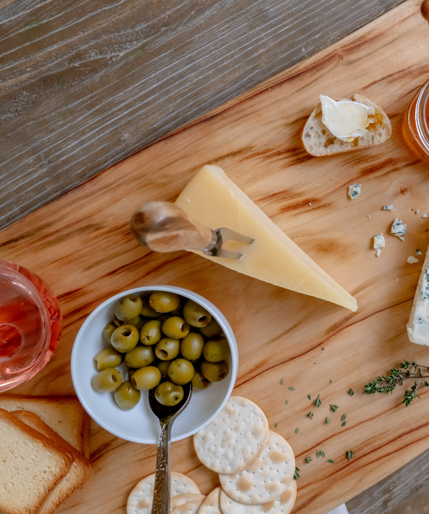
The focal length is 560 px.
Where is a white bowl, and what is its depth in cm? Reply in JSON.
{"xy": [142, 413], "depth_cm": 42.8}
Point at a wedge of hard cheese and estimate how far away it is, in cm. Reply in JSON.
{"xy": [267, 235], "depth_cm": 41.9}
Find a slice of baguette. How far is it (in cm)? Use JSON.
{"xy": [335, 145], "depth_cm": 44.1}
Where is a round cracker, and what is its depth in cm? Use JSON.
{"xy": [232, 437], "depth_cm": 45.4}
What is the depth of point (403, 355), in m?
0.457
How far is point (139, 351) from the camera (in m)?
0.414
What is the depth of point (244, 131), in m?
0.445
